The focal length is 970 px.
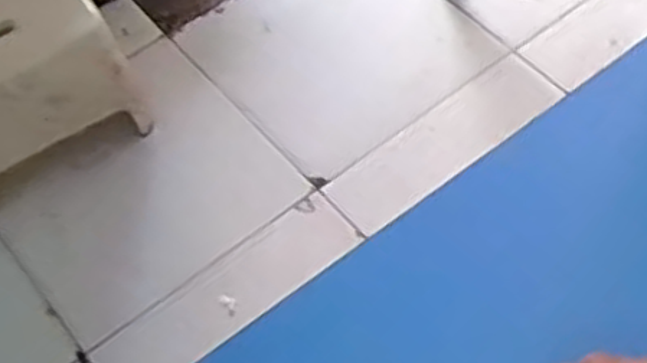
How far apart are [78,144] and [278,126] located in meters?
0.378

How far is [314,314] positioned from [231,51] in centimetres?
118.2

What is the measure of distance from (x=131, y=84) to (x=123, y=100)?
3.0 centimetres

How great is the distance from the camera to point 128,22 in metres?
1.635

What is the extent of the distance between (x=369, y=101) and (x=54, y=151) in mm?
556

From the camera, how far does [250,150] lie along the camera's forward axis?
1.513m

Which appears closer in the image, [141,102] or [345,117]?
[141,102]

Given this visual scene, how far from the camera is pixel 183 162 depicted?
1.509m

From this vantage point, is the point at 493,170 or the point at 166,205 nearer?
the point at 493,170

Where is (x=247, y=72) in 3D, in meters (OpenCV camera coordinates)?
(-0.132, -0.188, 1.664)

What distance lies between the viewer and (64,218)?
145.0cm

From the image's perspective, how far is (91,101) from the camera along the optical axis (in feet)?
4.727

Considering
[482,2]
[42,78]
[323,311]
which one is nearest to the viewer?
[323,311]

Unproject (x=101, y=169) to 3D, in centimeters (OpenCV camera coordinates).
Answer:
(-34.4, -1.9, 149.3)

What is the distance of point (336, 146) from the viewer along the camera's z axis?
5.610 ft

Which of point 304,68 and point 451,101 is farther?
point 304,68

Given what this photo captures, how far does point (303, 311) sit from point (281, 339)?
0.061 feet

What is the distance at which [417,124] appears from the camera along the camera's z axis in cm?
149.2

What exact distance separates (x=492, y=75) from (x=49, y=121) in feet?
2.217

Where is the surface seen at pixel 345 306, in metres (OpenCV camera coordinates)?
(0.012, 0.069, 0.534)

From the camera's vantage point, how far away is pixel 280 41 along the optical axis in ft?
5.492

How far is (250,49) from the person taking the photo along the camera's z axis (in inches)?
65.33

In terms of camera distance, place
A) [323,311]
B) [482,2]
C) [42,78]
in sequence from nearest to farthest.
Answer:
[323,311]
[42,78]
[482,2]
